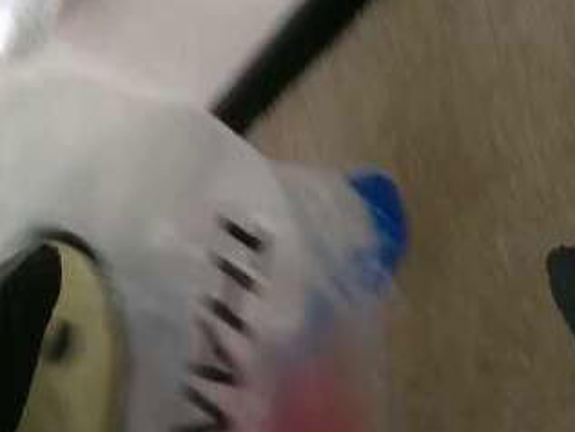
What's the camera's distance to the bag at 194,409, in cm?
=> 25.7 centimeters
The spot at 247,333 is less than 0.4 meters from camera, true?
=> yes
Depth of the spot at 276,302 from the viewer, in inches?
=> 11.3 inches
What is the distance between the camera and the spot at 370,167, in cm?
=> 49.1 centimeters
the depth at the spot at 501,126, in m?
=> 0.405 meters
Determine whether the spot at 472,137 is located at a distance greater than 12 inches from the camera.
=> yes
